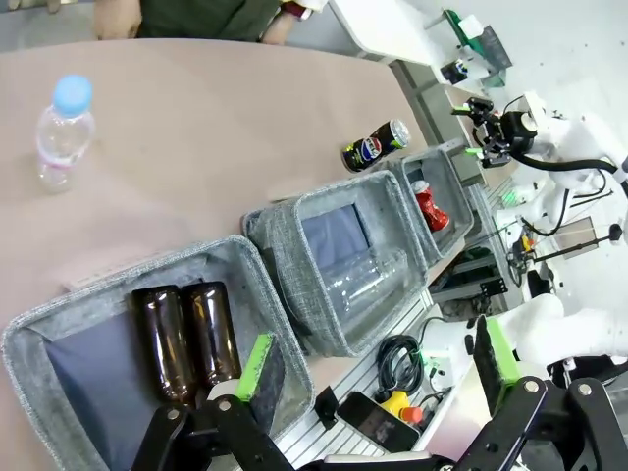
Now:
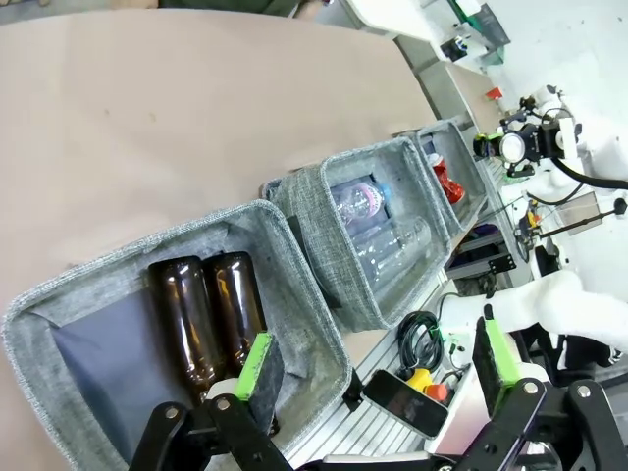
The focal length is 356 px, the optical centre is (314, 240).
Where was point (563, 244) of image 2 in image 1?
[558, 268]
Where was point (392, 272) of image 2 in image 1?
[369, 299]
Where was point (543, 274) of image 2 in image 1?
[532, 298]
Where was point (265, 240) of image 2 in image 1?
[240, 271]
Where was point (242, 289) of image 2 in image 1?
[216, 316]
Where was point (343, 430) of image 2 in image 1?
[318, 447]
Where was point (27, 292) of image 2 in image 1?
[24, 315]
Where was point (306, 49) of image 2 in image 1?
[297, 78]
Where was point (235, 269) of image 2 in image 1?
[210, 298]
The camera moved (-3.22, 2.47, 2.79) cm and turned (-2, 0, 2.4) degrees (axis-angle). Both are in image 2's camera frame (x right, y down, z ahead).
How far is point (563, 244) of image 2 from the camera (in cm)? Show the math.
Same point in image 1: (558, 268)
Lens distortion: too large to triangulate
Depth: about 267.7 cm
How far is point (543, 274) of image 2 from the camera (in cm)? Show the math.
Same point in image 1: (532, 298)
Lens distortion: too large to triangulate
Depth: about 178.8 cm
